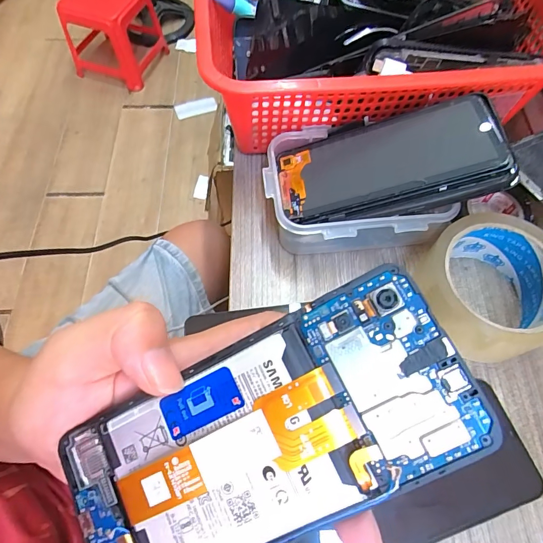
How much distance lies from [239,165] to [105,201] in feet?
3.451

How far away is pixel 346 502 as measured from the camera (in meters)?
0.138

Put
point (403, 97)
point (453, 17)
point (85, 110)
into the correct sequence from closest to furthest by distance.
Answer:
point (453, 17) < point (403, 97) < point (85, 110)

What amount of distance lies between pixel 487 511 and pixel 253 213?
26.7 centimetres

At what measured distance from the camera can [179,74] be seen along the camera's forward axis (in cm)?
147.0

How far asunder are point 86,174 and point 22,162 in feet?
0.802

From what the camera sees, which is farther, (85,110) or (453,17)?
(85,110)

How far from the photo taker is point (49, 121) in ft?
4.456

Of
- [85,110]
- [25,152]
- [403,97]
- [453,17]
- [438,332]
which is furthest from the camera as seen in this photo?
[85,110]

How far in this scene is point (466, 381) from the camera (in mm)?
135

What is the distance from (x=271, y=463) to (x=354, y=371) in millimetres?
46

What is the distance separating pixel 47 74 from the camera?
1.520 meters

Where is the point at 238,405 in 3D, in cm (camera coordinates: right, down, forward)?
(-1.3, 5.2, 15.1)

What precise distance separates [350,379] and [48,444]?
133 mm

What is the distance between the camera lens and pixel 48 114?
4.727 ft

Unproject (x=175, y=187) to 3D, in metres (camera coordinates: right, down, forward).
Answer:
(-0.349, -0.304, 1.392)

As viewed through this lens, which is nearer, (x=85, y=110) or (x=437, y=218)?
(x=437, y=218)

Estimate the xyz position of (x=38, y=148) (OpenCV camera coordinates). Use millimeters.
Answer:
(-808, -428, 1337)

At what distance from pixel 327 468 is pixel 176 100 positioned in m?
1.515

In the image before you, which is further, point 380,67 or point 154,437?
point 380,67

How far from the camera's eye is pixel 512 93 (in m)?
0.309

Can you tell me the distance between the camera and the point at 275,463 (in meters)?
0.144

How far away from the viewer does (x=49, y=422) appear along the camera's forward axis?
162 millimetres
